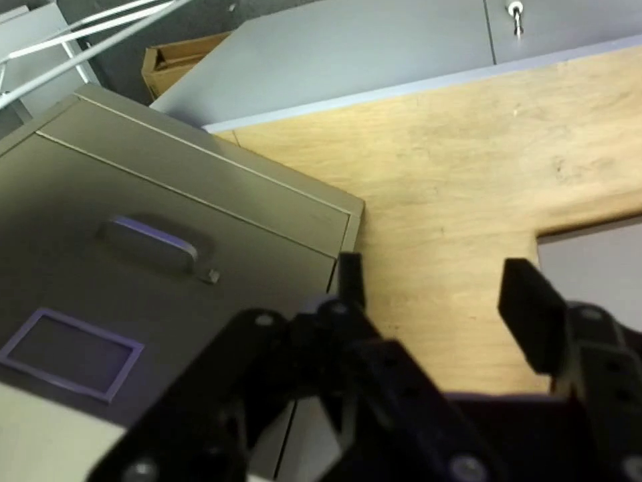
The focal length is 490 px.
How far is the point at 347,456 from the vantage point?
3.20 inches

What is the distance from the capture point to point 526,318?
142mm

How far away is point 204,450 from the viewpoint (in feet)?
0.27

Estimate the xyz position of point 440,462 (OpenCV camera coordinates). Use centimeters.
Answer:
(1.7, 3.1, 6.8)

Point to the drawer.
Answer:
[81,290]

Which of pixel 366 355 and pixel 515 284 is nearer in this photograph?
pixel 366 355

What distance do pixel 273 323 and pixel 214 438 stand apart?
38 millimetres

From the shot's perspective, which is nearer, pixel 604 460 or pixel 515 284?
pixel 604 460

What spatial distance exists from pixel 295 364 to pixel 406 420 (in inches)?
1.69

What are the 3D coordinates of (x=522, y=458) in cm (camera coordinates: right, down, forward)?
(3.3, 3.6, 8.0)

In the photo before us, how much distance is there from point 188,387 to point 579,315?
0.10m

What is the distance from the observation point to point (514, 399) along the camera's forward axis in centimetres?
9.2

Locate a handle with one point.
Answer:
[154,237]

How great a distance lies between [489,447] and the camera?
0.07 m

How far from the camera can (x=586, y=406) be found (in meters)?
0.08

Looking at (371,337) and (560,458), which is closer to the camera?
(560,458)

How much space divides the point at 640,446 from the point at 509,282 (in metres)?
0.09

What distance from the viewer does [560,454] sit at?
3.16 inches

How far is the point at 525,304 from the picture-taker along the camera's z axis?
0.14m
